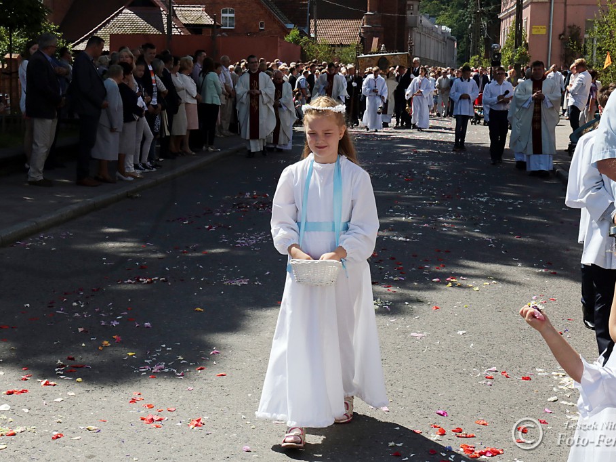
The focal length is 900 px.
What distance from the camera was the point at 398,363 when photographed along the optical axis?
590 centimetres

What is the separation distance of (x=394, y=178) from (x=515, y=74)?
13.4 meters

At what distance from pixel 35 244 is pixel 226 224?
2423 mm

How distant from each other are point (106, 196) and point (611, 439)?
33.6 feet

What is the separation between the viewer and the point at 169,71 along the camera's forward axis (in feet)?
57.1

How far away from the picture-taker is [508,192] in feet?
47.6

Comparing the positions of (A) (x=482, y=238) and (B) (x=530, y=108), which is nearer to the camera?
(A) (x=482, y=238)

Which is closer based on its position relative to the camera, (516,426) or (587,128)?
(516,426)

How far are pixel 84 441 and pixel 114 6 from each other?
6182 cm

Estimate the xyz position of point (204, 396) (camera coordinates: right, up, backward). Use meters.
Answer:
(-0.60, -0.97, -5.25)

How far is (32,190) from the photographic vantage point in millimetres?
13183

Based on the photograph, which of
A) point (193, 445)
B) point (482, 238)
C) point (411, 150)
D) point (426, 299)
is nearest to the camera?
point (193, 445)

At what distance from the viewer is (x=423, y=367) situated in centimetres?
580

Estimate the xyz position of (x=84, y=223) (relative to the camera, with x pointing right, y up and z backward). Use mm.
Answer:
(-2780, 89, -11148)

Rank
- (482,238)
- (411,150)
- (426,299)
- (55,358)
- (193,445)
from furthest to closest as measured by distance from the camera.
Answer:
(411,150)
(482,238)
(426,299)
(55,358)
(193,445)

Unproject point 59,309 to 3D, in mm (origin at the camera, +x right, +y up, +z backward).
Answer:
(-1995, -628, -7193)

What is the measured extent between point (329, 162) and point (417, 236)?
19.3ft

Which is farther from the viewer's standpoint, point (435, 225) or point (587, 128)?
point (435, 225)

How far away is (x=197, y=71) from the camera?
820 inches

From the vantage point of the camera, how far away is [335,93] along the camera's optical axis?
89.8ft

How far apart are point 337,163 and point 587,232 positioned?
1.64 m

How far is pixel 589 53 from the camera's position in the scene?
3725 centimetres

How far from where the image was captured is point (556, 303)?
24.8ft
